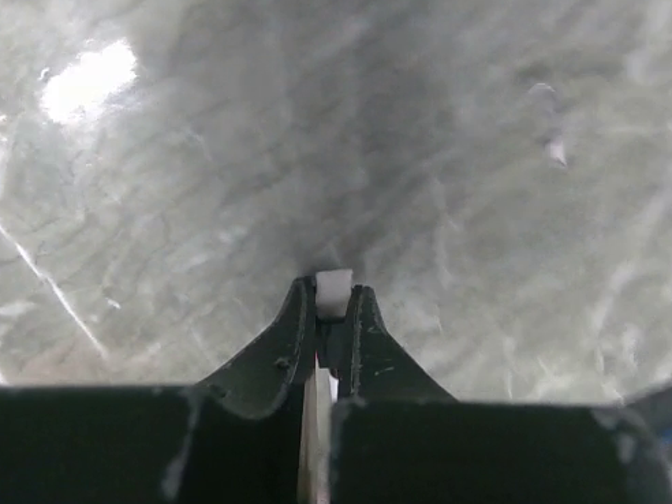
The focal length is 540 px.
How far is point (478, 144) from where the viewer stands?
133 mm

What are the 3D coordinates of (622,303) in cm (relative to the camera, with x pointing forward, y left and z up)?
(20.0, -11.0, -2.0)

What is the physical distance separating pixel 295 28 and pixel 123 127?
0.042 m

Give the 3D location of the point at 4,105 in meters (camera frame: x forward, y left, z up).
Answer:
(0.105, 0.064, 0.028)

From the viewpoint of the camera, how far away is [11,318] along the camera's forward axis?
0.145 meters

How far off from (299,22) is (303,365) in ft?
0.214

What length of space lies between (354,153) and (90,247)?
0.068m

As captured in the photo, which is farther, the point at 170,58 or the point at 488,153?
the point at 488,153

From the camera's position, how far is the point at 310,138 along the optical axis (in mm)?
123

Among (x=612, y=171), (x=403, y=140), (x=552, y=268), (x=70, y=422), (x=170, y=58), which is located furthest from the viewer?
(x=552, y=268)

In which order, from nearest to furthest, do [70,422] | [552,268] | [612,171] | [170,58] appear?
[70,422] < [170,58] < [612,171] < [552,268]

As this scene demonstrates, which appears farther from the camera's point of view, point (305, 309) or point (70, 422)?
point (305, 309)

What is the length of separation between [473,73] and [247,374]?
0.082 meters

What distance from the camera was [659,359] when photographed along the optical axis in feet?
0.789

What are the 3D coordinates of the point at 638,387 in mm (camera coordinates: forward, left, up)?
(258, -150, -67)

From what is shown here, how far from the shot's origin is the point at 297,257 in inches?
5.87

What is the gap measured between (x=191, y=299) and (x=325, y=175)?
0.054 metres

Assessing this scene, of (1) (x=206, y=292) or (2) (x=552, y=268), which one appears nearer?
(1) (x=206, y=292)

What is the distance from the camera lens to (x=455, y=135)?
12.9 centimetres

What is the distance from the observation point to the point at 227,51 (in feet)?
0.344

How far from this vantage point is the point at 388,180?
13.6cm

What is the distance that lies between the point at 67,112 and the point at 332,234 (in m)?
0.069

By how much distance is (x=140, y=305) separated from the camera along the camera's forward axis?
150mm
